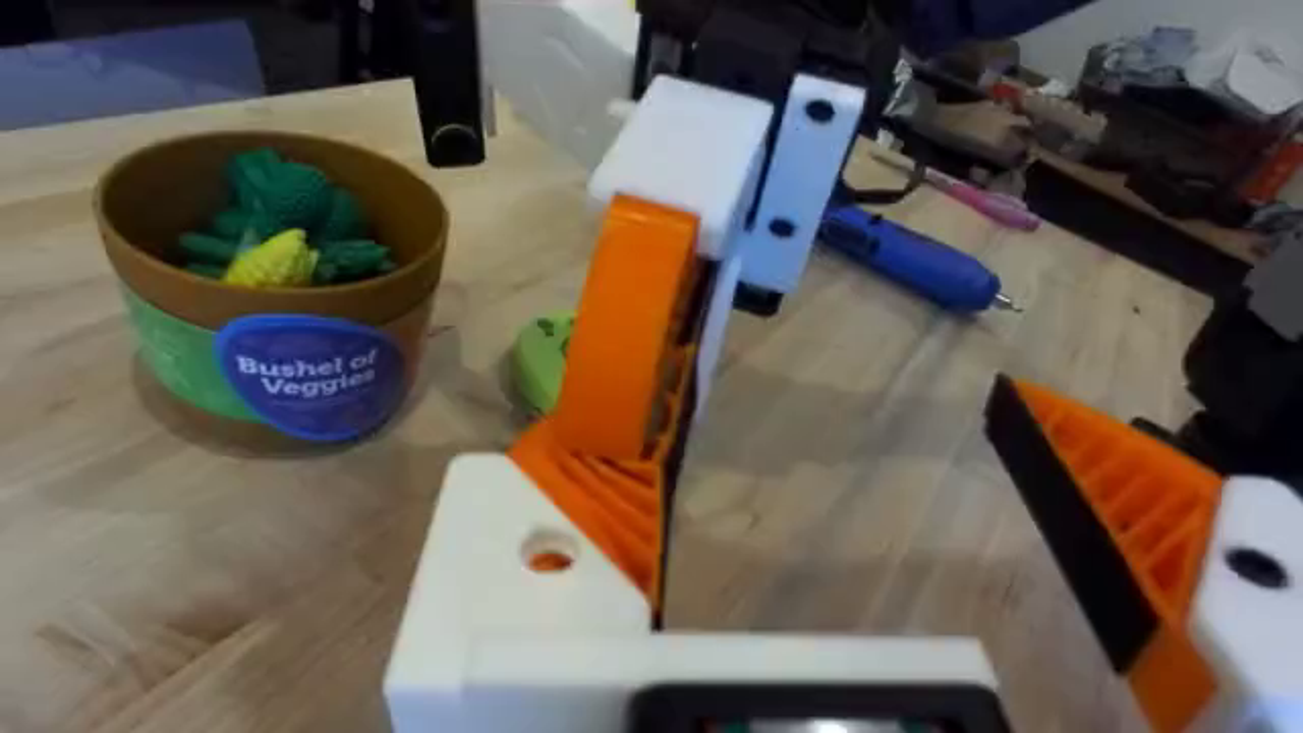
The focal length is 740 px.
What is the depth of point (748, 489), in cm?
39.6
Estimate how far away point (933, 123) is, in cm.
148.1
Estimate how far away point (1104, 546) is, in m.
0.123
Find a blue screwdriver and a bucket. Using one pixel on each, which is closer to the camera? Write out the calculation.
Blue screwdriver: at (917, 261), depth ≈ 60.6 cm
Bucket: at (267, 306), depth ≈ 27.1 cm
Compare the depths: 27.1 < 60.6
Answer: bucket
